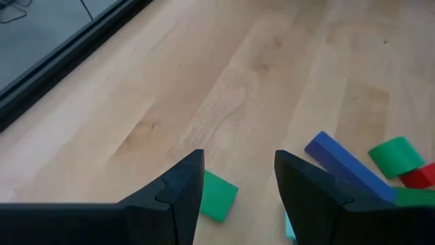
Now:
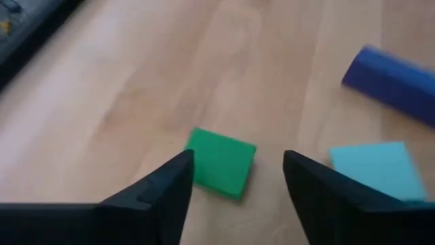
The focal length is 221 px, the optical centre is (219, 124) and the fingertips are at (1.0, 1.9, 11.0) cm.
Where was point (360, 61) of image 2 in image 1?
[316, 141]
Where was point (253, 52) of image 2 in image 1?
[248, 110]
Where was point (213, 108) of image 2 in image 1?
[211, 150]
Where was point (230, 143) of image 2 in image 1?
[219, 181]
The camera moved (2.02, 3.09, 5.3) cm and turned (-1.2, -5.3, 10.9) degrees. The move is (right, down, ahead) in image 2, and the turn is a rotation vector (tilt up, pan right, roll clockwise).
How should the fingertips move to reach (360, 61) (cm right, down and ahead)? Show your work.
In image 1: (316, 141)
Lens distortion: small
With the camera's turn undone = (316, 141) rotated by (1.2, 5.3, -10.9) degrees = (342, 116)
Disparity in y = 116 - 61 = 55 px
Pixels from centre = 116 - 124 = -8 px
Depth = (focal length * move down - pixels from centre * move ahead) / disparity = (221 * 3.09 - (-8) * 5.3) / 55 = (682.89 - (-42.4)) / 55 = 725.29 / 55 = 13.2 cm
Right of the camera = (x - centre x) * depth / focal length = (360 - 219) * 13.2 / 221 = 8.4 cm
Down from the camera = (y - centre y) * depth / focal length = (61 - 124) * 13.2 / 221 = -3.8 cm
Offset = (right, down, depth) - fingertips = (8.4, -3.8, 13.2) - (1.0, 1.9, 11.0) = (7.4, -5.7, 2.2) cm
Between the fingers? no
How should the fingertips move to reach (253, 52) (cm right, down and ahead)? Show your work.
In image 1: (248, 110)
Lens distortion: small
With the camera's turn undone = (248, 110) rotated by (1.2, 5.3, -10.9) degrees = (265, 98)
Disparity in y = 98 - 52 = 46 px
Pixels from centre = 98 - 124 = -26 px
Depth = (focal length * move down - pixels from centre * move ahead) / disparity = (221 * 3.09 - (-26) * 5.3) / 46 = (682.89 - (-137.8)) / 46 = 820.69 / 46 = 17.8 cm
Right of the camera = (x - centre x) * depth / focal length = (253 - 219) * 17.8 / 221 = 2.7 cm
Down from the camera = (y - centre y) * depth / focal length = (52 - 124) * 17.8 / 221 = -5.8 cm
Offset = (right, down, depth) - fingertips = (2.7, -5.8, 17.8) - (1.0, 1.9, 11.0) = (1.7, -7.7, 6.8) cm
Between the fingers? no
